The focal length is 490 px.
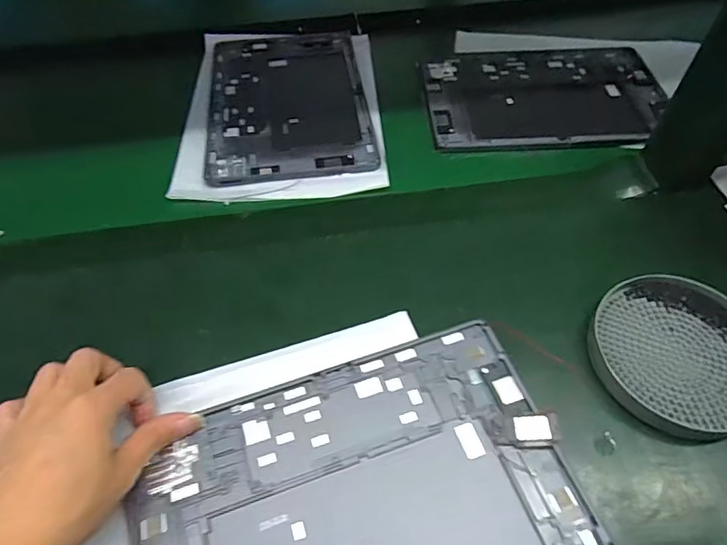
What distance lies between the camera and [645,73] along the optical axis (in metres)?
0.55

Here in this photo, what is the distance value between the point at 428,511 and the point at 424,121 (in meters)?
0.37

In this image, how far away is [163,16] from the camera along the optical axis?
1347 mm

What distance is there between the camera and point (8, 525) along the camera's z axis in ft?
0.72

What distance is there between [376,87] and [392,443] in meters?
0.39

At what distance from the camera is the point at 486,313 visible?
36.4 centimetres

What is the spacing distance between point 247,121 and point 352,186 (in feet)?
0.49

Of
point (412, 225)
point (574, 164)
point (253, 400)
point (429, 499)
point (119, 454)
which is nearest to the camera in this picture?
point (119, 454)

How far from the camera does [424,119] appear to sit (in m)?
0.51

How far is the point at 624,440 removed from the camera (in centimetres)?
31.5

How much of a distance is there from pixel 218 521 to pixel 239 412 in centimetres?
6.5

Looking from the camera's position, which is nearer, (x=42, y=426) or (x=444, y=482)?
(x=42, y=426)

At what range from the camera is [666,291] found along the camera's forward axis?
14.43 inches

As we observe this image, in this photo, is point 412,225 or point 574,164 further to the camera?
point 574,164

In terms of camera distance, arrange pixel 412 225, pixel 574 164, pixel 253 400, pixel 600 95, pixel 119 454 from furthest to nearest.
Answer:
1. pixel 600 95
2. pixel 574 164
3. pixel 412 225
4. pixel 253 400
5. pixel 119 454

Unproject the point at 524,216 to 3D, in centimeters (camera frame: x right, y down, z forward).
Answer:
(14.1, -4.9, 42.8)

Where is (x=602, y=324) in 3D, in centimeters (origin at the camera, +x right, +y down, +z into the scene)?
(17.2, 3.7, 35.5)

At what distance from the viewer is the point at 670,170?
0.43m

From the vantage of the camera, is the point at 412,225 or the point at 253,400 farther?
the point at 412,225

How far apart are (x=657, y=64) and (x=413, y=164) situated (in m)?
0.33

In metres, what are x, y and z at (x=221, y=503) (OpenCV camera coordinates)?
(-0.085, 0.138, 0.292)

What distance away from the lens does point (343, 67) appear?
1.887 ft

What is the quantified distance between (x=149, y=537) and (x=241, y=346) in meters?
0.13
